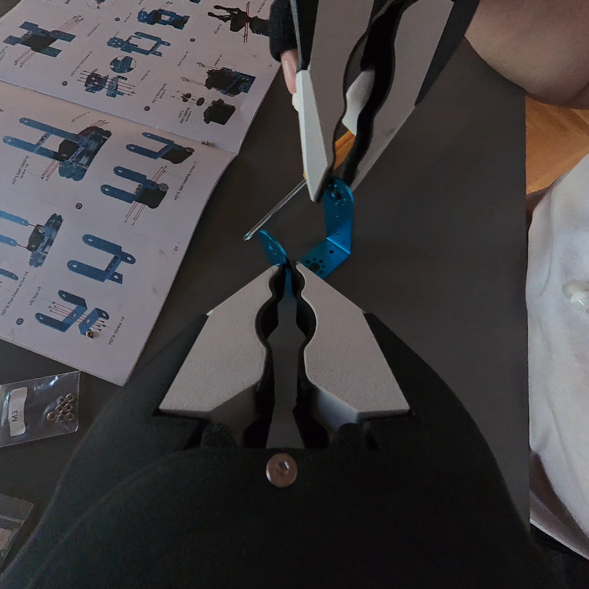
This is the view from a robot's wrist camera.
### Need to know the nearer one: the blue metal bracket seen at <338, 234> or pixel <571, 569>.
the blue metal bracket seen at <338, 234>

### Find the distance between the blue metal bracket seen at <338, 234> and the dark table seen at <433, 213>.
about 0.094 m

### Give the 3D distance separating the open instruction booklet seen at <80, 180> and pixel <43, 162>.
about 0.036 m

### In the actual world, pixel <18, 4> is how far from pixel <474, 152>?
about 0.483 m

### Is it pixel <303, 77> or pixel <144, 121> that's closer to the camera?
pixel <303, 77>

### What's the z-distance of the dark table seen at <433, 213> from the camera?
about 0.219 m

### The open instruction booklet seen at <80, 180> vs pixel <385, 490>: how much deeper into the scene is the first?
about 0.156 m

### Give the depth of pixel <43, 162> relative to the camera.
about 0.205 m

